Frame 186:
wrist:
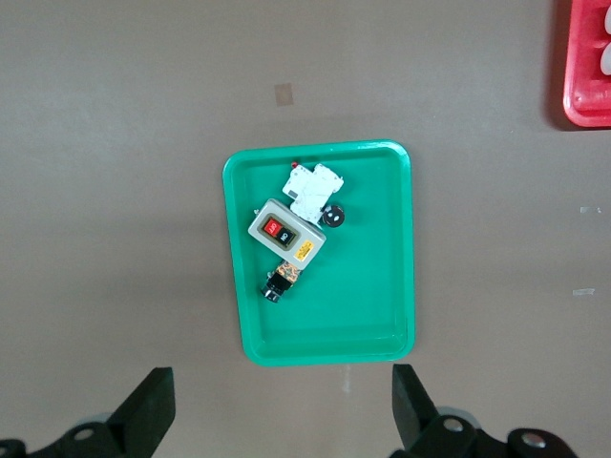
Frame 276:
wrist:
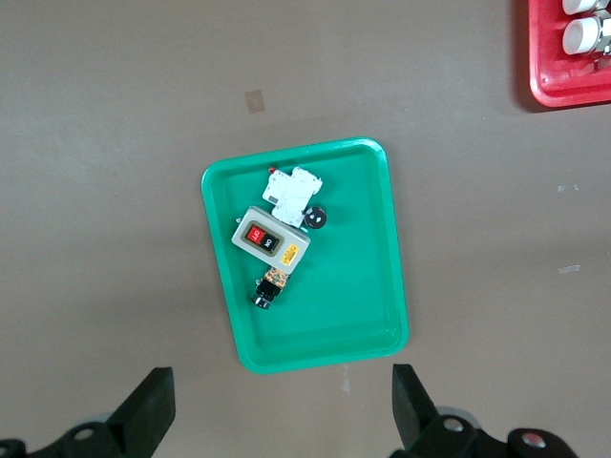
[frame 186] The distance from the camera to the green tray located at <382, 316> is 58.0 cm.
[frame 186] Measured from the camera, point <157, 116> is 53.4 cm away.
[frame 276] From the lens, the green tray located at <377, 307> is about 57.9 cm away.
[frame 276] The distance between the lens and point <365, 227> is 55.3 cm.
